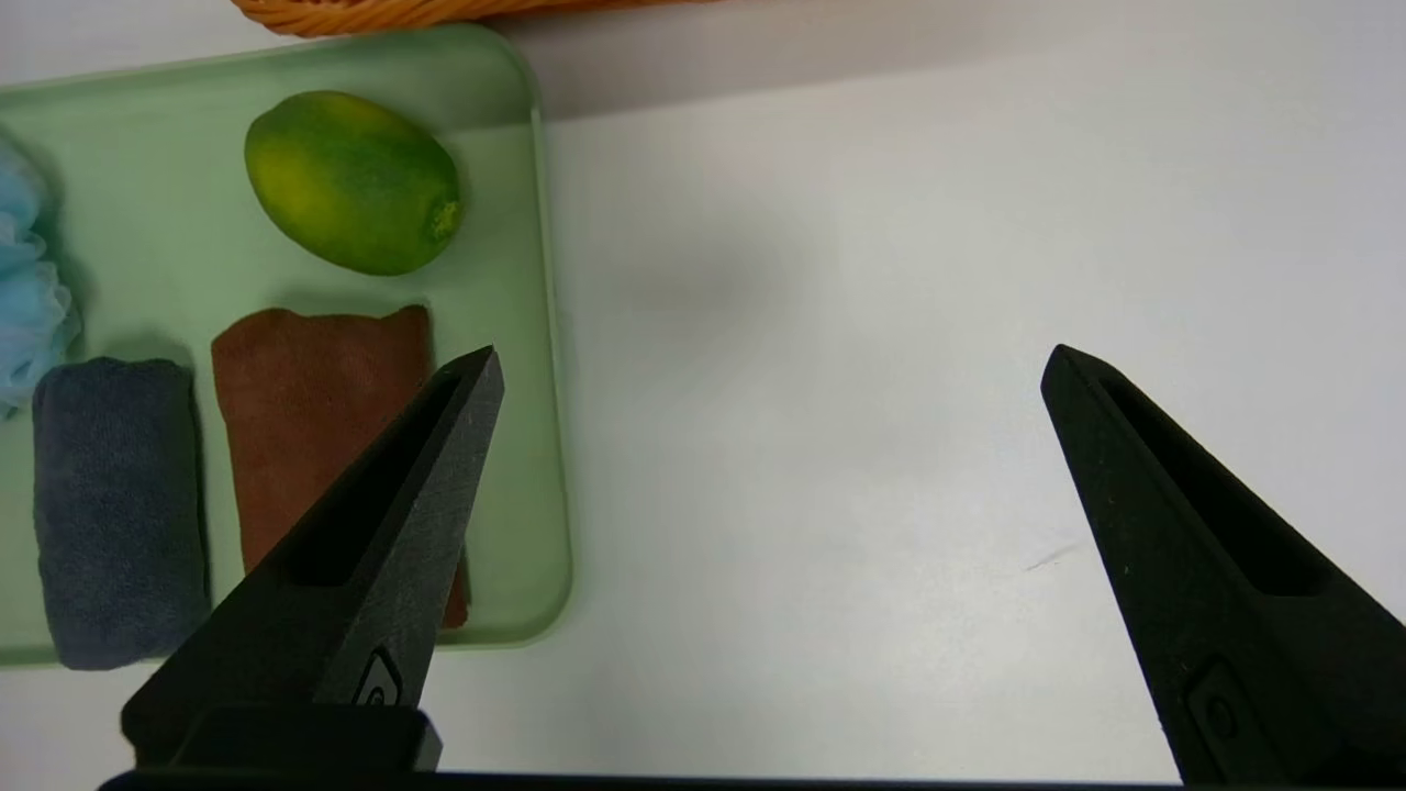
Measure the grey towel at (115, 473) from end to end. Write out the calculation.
True span ≈ 12.8 cm
Opposite edges: (107, 358), (129, 662)
Span in the image = sqrt((129 - 107)^2 + (662 - 358)^2) = 305 px
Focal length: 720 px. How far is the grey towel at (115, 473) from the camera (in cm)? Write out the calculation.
Distance = focal length * true span / span in the image = 720 * 12.8 / 305 = 30.2 cm
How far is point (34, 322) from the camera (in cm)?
30.7
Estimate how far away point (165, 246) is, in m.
0.334
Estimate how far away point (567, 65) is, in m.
0.326
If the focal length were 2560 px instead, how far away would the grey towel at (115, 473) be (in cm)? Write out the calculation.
Distance = focal length * true span / span in the image = 2560 * 12.8 / 305 = 107.4 cm
